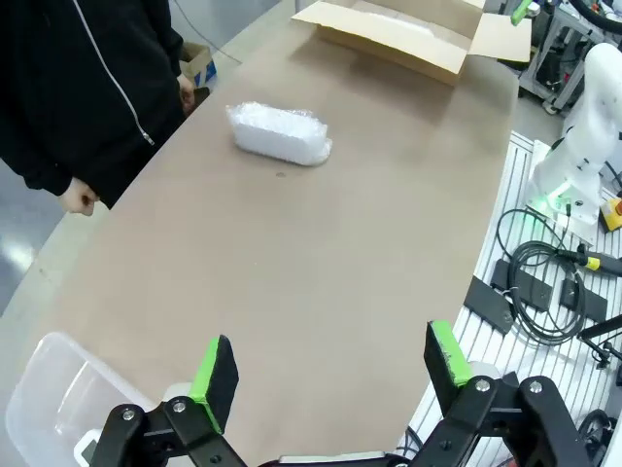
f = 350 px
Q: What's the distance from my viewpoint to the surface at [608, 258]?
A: Approximately 62 centimetres.
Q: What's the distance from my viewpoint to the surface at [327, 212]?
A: Approximately 56 centimetres.
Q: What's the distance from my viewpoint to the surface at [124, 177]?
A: Approximately 72 centimetres.
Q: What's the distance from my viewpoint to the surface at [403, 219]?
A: Approximately 56 centimetres.
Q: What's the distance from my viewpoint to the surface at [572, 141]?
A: Approximately 59 centimetres.
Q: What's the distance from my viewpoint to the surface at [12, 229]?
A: Approximately 150 centimetres.
